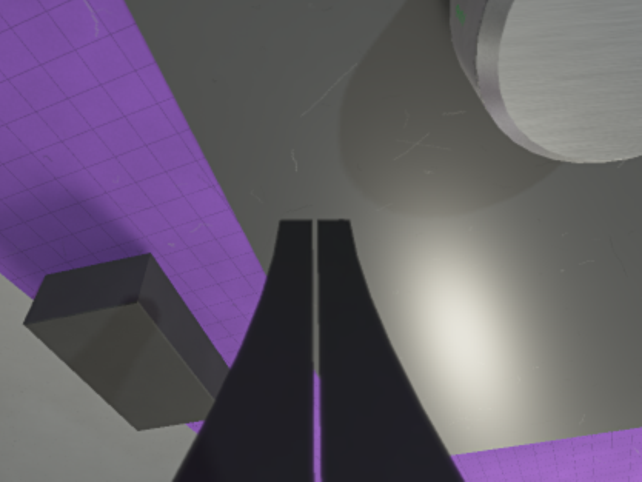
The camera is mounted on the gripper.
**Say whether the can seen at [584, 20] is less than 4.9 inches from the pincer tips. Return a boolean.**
True

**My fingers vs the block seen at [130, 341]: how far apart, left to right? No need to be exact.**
Left 3 inches.

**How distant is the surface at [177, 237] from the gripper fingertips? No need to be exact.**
~5 inches.

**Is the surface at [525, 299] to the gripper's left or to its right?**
Right.

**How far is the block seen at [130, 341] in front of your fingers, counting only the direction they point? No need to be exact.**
~2 inches.

